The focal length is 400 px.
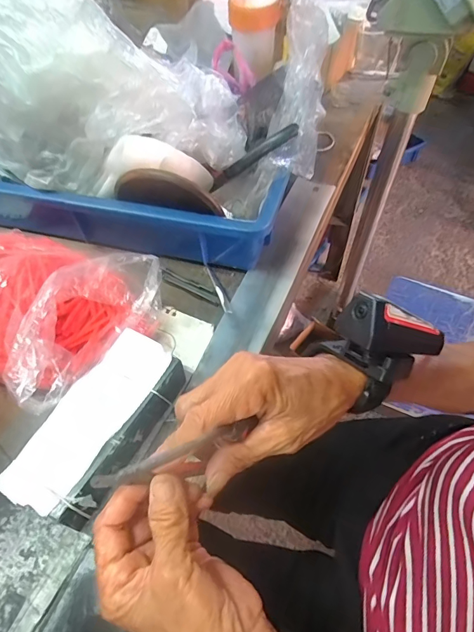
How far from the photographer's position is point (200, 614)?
0.189 meters

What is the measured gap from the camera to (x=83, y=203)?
1.387ft

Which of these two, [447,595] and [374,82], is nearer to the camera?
[447,595]

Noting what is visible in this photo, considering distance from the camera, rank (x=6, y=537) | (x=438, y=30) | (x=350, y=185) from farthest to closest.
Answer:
1. (x=350, y=185)
2. (x=438, y=30)
3. (x=6, y=537)

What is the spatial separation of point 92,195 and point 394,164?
0.539 metres

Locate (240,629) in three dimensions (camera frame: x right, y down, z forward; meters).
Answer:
(0.002, 0.157, 0.195)

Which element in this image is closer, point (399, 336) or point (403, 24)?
point (399, 336)

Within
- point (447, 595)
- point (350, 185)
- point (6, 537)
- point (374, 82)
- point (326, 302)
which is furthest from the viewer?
point (326, 302)

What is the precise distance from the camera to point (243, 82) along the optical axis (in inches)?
21.64

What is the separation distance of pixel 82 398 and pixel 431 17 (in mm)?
537

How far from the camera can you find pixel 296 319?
3.807 ft

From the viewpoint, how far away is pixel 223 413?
0.220 meters

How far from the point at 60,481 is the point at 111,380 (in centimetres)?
8.5

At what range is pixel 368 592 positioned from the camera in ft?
1.068

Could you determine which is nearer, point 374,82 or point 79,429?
point 79,429

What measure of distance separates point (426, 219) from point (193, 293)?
4.265 ft

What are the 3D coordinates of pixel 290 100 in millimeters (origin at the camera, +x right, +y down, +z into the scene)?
(61, -244, 472)

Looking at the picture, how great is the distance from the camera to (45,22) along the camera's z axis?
13.36 inches

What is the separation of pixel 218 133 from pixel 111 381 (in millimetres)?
286

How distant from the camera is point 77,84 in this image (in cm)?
35.0

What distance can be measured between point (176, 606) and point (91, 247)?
16.09 inches

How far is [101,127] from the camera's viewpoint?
343 millimetres

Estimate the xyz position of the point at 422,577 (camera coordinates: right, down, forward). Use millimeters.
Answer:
(134, 188, 282)
